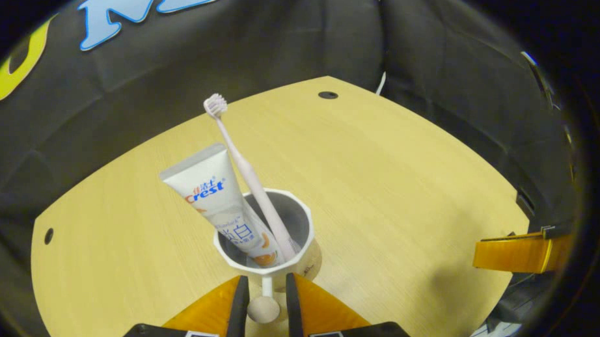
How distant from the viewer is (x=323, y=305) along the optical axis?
0.09m

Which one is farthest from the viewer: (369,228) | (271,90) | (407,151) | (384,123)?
(271,90)

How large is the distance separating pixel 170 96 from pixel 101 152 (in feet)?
0.85

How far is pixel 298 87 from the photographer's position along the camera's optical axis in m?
0.63

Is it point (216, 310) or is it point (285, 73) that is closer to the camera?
point (216, 310)

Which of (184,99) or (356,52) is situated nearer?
(184,99)

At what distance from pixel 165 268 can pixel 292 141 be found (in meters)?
0.35

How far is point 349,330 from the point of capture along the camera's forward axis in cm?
5.8

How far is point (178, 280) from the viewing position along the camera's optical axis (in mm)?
215

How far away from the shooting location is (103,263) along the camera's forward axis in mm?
208

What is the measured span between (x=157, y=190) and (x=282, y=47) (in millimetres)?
511

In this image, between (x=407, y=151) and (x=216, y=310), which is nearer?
(x=216, y=310)

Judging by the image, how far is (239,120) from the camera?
487 mm

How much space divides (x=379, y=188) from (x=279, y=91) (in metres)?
0.45

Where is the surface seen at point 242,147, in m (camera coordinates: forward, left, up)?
(0.411, 0.116, 0.051)

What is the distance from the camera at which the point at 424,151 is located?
410 millimetres

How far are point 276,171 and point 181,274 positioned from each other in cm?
24.6

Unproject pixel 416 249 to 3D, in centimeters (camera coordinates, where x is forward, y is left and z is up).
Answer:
(24.8, -17.6, -12.4)

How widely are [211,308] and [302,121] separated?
464 mm

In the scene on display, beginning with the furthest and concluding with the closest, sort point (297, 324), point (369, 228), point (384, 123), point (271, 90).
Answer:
1. point (271, 90)
2. point (384, 123)
3. point (369, 228)
4. point (297, 324)

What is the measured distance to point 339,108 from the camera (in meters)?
0.54

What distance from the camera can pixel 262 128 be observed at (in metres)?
0.46

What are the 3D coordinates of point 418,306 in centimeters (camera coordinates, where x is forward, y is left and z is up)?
(18.7, -17.4, -19.9)
